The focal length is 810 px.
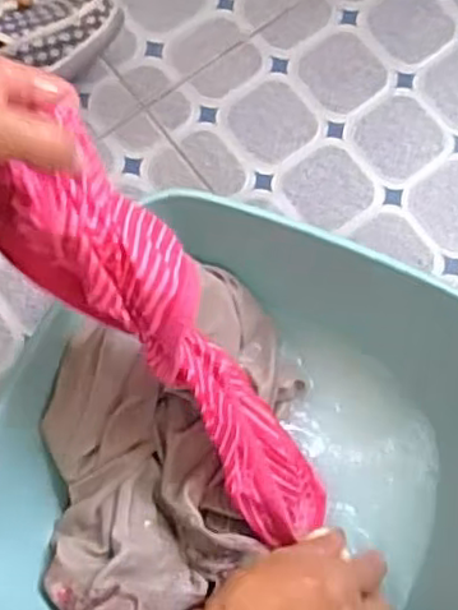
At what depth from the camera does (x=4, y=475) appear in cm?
51.3

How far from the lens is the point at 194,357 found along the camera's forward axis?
1.535 ft

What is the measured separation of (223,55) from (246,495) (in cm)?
38.8

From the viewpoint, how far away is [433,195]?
66.2 centimetres

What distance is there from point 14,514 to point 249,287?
22.5 cm

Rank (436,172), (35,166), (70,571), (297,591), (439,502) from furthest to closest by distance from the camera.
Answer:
(436,172) > (439,502) > (70,571) > (297,591) > (35,166)

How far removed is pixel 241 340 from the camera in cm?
57.8

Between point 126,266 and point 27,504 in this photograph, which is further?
point 27,504

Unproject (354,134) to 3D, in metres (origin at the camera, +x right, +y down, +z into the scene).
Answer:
(0.104, -0.140, 0.681)

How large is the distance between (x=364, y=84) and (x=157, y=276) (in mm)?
353

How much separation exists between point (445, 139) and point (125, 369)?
33.7 centimetres

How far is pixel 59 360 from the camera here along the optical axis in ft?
1.784

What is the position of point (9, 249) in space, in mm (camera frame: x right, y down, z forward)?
(-113, -28, 429)

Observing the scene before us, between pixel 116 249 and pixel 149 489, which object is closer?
pixel 116 249

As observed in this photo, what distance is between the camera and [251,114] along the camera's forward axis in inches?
27.16

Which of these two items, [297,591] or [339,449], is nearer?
[297,591]

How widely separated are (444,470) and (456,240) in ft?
0.622

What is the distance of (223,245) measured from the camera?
56.4 cm

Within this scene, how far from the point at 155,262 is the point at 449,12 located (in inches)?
17.07

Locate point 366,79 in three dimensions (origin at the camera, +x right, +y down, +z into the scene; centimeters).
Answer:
(11.7, -18.8, 69.9)

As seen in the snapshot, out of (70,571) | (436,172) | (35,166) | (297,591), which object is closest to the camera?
(35,166)

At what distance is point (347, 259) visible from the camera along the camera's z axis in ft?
1.769

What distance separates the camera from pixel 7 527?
0.508 meters
